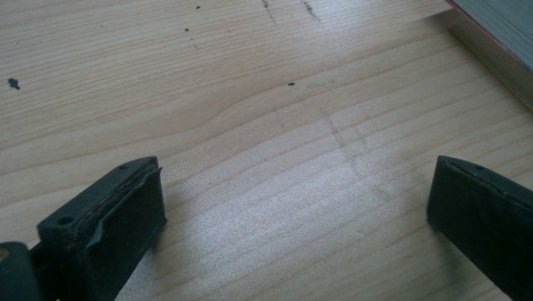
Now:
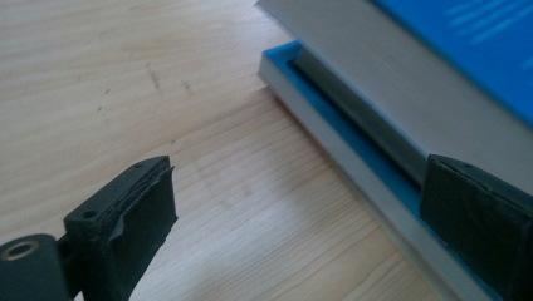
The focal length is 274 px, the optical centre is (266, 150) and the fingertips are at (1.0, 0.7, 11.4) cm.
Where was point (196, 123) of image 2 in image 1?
[326, 60]
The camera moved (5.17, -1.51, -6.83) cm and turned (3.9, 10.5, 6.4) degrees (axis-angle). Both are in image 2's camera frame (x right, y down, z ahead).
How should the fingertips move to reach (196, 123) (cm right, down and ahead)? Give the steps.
Same point in image 1: (326, 60)
Lens distortion: small
With the camera's turn undone = (326, 60) rotated by (-3.9, -10.5, -6.4) degrees = (265, 79)
Shift in x = 265 - 196 = 69 px
Pixels from centre = 265 - 266 = -1 px
Depth = (focal length · move right - pixels from centre · move ahead) / shift = (274 · 5.17 - (-1) · (-6.83)) / 69 = (1416.58 - 6.83) / 69 = 1409.75 / 69 = 20.4 cm
Right of the camera = (x - centre x) · depth / focal length = (196 - 266) · 20.4 / 274 = -5.2 cm
Down from the camera = (y - centre y) · depth / focal length = (123 - 150) · 20.4 / 274 = -2.0 cm
Offset = (right, down, depth) - fingertips = (-5.2, -2.0, 20.4) - (1.0, 0.7, 11.4) = (-6.2, -2.7, 9.0) cm
Between the fingers? no
